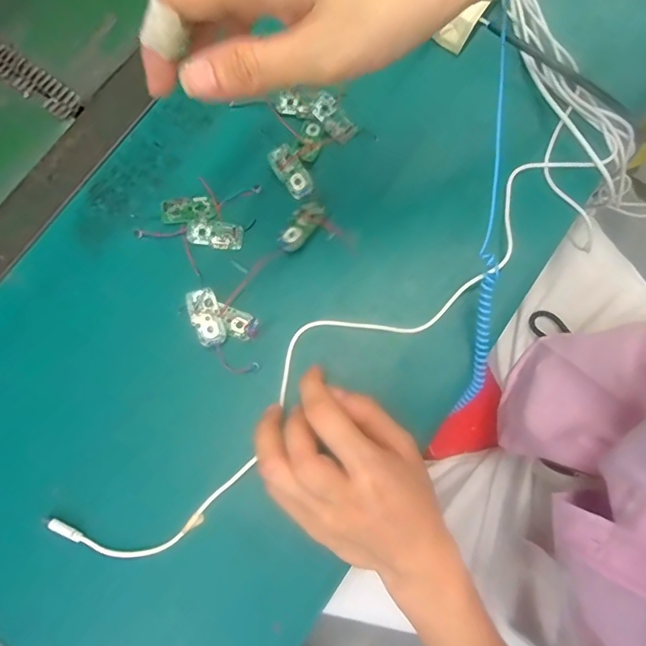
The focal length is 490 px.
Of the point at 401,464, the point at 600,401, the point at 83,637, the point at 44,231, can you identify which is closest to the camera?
the point at 401,464

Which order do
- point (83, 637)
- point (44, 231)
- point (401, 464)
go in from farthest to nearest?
1. point (44, 231)
2. point (83, 637)
3. point (401, 464)

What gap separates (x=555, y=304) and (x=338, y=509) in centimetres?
36.5

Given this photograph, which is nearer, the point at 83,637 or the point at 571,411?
the point at 83,637

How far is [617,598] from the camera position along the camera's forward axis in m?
0.25

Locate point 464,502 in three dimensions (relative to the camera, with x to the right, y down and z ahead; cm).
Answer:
(15.7, 19.8, 52.9)

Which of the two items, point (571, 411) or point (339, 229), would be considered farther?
point (571, 411)

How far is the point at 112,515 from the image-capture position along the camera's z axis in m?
0.32

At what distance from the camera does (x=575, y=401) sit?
416 millimetres

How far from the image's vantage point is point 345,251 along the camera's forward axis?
349 millimetres

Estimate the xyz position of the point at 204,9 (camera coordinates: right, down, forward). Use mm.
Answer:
(-46, -124, 197)

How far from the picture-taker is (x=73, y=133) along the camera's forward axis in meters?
0.37

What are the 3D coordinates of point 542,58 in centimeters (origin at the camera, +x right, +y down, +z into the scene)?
(16.0, -19.2, 34.4)

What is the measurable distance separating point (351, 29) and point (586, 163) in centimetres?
24.2

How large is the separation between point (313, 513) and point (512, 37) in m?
0.35

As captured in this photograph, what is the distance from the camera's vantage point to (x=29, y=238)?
0.36 m

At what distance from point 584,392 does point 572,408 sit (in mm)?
19

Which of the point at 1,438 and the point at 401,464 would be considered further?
the point at 1,438

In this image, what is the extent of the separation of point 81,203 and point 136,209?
39 mm

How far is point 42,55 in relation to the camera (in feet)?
1.26

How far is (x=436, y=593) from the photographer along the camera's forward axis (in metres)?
0.28

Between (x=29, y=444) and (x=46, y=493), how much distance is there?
3.4 centimetres

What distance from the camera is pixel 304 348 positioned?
331 millimetres
